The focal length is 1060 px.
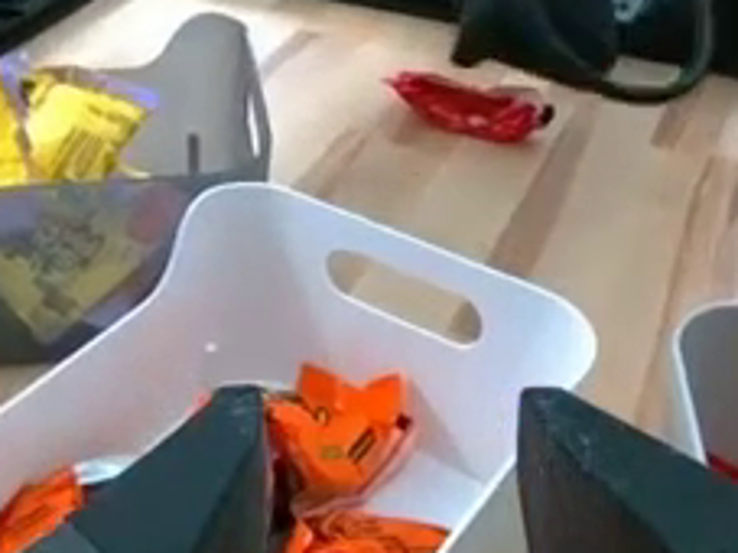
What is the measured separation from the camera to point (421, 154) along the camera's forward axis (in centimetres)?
52.3

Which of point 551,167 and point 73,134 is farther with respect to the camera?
point 551,167

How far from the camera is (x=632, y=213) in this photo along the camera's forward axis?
1.600ft

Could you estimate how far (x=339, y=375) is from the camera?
36.1 centimetres

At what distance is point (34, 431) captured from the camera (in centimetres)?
30.3

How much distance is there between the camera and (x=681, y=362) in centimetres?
28.1

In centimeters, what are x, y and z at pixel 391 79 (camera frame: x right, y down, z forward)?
(1.2, -11.0, 58.8)

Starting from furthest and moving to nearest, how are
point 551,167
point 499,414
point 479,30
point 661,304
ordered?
1. point 551,167
2. point 661,304
3. point 479,30
4. point 499,414

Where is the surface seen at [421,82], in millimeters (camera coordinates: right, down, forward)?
(27, -103, 559)

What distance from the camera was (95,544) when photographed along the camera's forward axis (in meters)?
0.070

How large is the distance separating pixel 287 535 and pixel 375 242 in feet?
0.308

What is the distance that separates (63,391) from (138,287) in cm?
7.4

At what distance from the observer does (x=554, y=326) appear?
0.303 m

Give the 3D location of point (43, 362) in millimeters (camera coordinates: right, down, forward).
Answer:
(-123, 32, 391)

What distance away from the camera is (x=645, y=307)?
0.432 metres

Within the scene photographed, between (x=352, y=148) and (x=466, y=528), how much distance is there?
0.315 m

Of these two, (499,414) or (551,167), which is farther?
(551,167)

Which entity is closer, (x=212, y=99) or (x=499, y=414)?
(x=499, y=414)

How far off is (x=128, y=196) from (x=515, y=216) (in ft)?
0.654

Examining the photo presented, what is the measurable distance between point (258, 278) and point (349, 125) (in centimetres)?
20.6

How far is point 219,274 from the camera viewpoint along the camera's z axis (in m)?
0.352

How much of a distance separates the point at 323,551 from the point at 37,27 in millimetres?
439

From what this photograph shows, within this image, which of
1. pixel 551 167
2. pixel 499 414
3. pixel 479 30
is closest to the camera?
pixel 499 414
